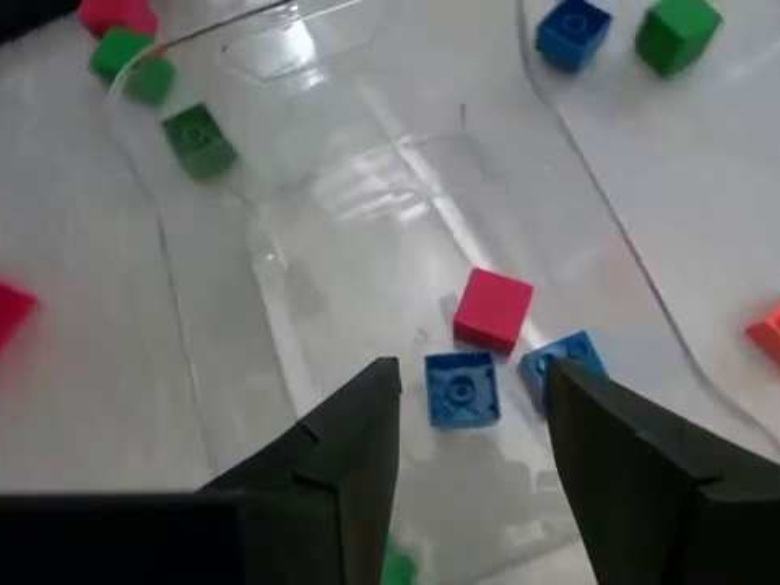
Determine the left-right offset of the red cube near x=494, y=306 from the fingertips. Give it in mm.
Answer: 19 mm right
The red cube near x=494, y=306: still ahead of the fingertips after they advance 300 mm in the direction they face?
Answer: no
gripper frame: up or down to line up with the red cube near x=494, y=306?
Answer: down
